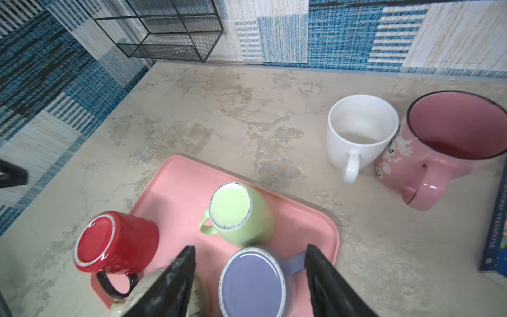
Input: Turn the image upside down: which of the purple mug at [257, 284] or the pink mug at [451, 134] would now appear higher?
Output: the purple mug
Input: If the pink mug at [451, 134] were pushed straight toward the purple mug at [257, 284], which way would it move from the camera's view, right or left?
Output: left
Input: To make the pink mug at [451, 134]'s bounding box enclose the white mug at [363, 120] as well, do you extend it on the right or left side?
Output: left
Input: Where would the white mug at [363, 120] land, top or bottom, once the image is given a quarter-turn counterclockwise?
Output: top
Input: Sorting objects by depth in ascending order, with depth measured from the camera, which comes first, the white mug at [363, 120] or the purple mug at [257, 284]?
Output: the purple mug
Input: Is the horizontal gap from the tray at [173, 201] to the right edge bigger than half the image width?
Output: yes
